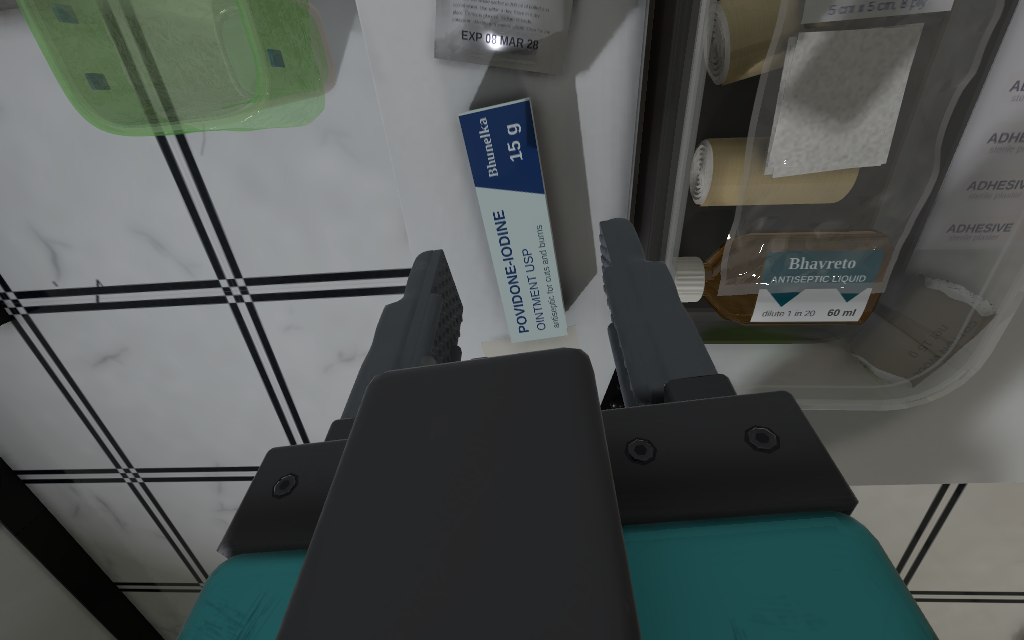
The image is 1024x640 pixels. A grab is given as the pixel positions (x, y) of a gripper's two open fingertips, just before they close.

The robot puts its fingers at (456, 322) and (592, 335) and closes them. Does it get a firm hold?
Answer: No

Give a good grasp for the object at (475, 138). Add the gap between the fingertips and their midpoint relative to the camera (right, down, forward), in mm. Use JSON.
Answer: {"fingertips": [[472, 233], [571, 215]], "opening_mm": 54, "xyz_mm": [5, -50, 226]}

